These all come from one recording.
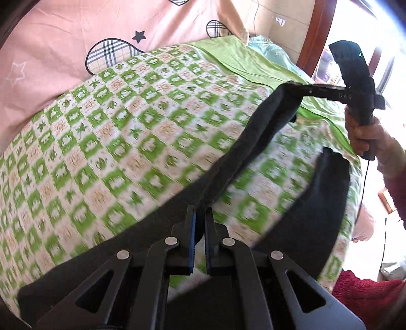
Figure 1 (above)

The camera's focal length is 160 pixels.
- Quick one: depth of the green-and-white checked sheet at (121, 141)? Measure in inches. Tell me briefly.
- 9.9 inches from the camera.
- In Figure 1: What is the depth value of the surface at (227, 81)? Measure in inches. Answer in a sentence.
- The surface at (227, 81) sits about 14.2 inches away.
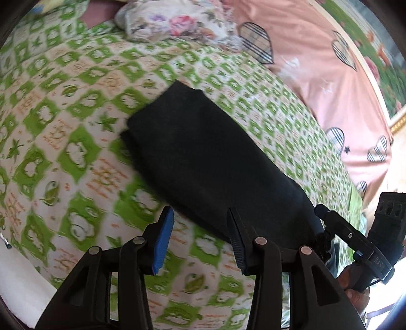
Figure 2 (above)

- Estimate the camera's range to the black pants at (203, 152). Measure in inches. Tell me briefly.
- Depth: 6.2 inches.
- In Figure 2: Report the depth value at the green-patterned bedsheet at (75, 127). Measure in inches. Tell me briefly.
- About 4.7 inches from the camera.
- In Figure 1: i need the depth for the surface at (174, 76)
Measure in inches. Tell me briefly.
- About 13.2 inches.
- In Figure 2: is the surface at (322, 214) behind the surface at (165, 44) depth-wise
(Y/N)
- N
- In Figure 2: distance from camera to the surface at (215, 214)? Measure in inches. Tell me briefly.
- About 5.7 inches from the camera.
